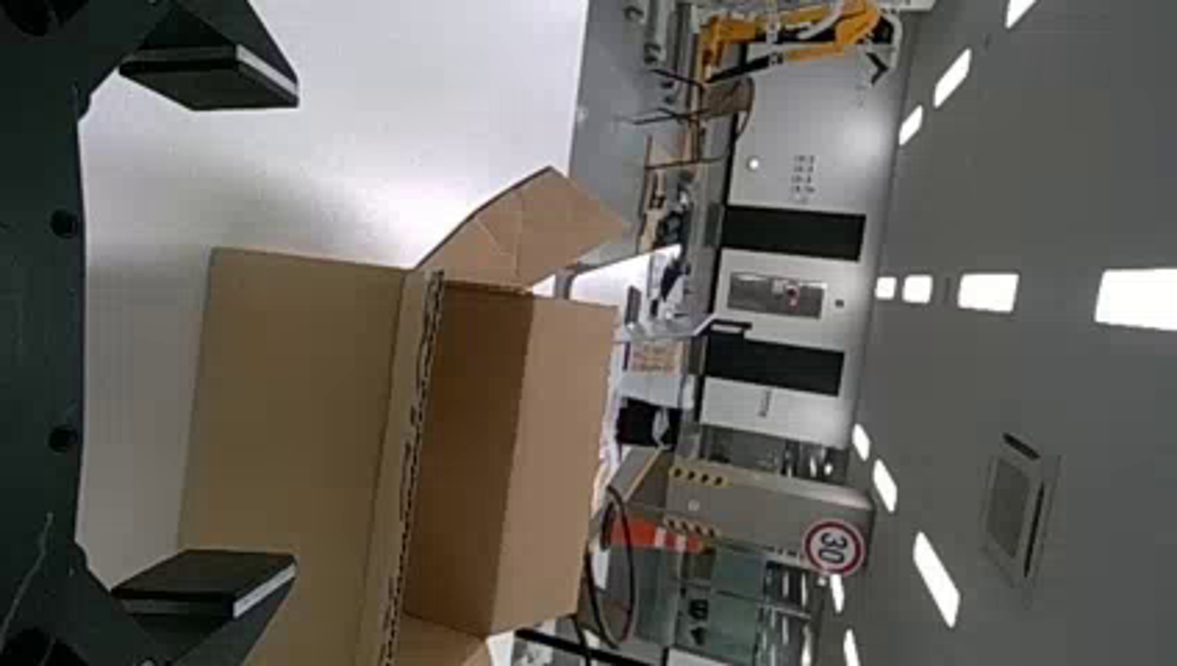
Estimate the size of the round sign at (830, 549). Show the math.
Physical span ~ 43.3 cm
Opposite edges: (806, 549), (864, 549)
Span in the image = 864 - 806 = 58 px
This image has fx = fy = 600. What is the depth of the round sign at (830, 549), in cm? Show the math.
Depth = focal length * physical span / span in the image = 600 * 43.3 / 58 = 447.9 cm
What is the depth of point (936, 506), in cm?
532.5
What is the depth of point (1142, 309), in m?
2.723
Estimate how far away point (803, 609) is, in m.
10.087
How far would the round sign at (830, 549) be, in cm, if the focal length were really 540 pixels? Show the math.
Depth = focal length * physical span / span in the image = 540 * 43.3 / 58 = 403.1 cm
